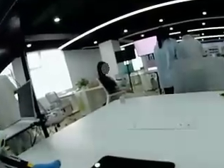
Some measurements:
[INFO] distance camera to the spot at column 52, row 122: 3.117 meters
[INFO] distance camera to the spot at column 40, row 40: 4.478 meters
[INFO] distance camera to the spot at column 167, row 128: 0.525 meters
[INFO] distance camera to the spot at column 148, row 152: 0.399 meters
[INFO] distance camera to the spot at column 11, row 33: 0.712 meters
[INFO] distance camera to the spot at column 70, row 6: 3.439 meters
